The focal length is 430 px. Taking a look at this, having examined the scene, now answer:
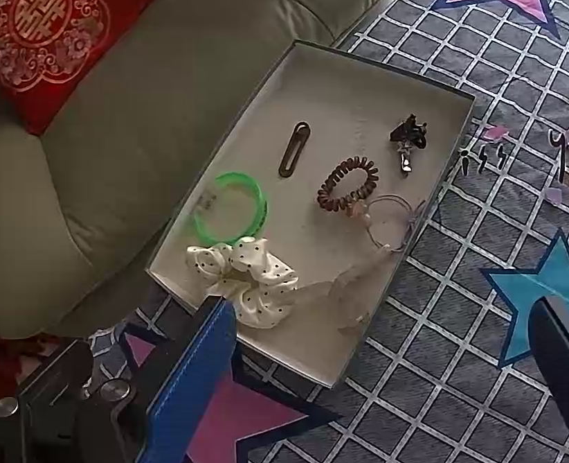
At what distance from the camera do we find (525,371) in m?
0.306

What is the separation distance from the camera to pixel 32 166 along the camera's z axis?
0.702 meters

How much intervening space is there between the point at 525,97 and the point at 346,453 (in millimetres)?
393

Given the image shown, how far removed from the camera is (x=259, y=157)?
0.440 meters

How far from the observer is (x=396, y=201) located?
0.381 m

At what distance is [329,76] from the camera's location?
44.2 centimetres

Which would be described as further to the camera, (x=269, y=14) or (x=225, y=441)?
(x=269, y=14)

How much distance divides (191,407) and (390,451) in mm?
286

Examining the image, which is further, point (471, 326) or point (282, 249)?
point (282, 249)

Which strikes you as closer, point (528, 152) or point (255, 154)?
point (528, 152)

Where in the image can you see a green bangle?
(230, 207)

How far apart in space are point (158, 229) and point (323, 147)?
36.7 centimetres

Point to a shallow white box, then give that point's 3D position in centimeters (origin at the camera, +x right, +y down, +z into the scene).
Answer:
(365,67), at (8.0, -16.9, 41.3)

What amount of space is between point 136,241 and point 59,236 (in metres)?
0.130

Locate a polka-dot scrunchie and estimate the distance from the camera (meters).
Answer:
[247,272], 0.379 meters

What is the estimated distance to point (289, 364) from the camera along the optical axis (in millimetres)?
347

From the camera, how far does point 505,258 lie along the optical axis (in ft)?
1.118

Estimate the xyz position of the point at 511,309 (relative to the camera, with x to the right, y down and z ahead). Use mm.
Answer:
(192, 72, 327)

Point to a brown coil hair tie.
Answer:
(349, 185)

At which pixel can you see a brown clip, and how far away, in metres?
(293, 148), 0.429 metres

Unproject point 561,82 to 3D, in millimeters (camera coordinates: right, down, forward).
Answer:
(297, -162, 371)

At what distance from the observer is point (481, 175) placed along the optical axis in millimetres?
370

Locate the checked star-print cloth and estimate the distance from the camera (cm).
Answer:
[462,410], 31.4 cm
